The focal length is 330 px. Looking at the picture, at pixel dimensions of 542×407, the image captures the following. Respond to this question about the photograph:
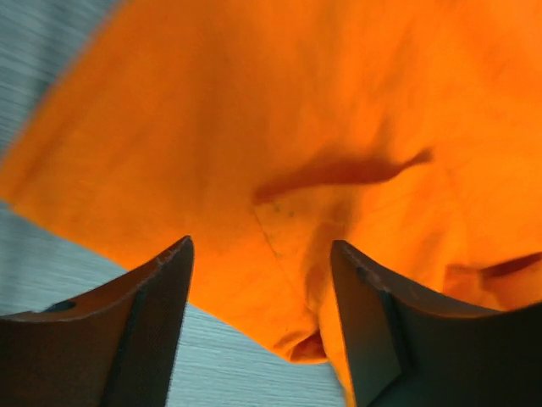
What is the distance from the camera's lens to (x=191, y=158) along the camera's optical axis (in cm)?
15.2

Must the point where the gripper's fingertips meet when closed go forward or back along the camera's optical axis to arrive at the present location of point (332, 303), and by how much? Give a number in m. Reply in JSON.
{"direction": "forward", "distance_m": 0.046}

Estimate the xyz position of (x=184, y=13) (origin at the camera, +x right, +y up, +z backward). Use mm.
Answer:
(-34, 75, -129)

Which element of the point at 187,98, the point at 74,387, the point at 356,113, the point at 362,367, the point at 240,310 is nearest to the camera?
the point at 74,387

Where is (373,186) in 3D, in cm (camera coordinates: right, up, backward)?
(5.5, 1.0, -17.9)

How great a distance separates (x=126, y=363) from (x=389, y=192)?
15.1 centimetres

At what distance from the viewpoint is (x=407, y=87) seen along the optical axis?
0.165 metres

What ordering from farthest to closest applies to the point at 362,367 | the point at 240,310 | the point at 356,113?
1. the point at 240,310
2. the point at 356,113
3. the point at 362,367

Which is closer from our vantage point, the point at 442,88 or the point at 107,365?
the point at 107,365

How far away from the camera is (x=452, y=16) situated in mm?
157

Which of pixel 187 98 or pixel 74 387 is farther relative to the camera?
pixel 187 98

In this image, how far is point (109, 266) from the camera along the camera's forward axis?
165 millimetres

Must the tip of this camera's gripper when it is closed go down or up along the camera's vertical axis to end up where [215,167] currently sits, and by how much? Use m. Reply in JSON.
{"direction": "up", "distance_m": 0.036}

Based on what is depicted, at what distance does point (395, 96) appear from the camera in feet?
0.543

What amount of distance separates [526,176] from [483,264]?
6.4cm

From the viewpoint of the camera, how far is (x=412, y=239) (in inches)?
7.91

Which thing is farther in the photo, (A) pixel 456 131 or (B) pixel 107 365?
(A) pixel 456 131

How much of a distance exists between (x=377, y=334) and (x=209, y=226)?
10.1 cm

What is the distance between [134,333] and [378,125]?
0.143 m

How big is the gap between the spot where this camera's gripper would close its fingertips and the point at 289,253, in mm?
40

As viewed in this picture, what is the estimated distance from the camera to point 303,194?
17.3cm

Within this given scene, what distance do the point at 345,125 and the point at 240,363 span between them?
0.526ft

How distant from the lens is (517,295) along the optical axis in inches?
8.92

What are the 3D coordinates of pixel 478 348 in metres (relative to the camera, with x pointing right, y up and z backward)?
(0.032, -0.022, -0.051)

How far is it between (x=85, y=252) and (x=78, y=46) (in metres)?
0.092

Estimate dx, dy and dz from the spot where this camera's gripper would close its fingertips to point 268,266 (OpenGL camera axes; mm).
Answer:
(2, -16, -37)

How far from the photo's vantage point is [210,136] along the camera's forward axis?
151 millimetres
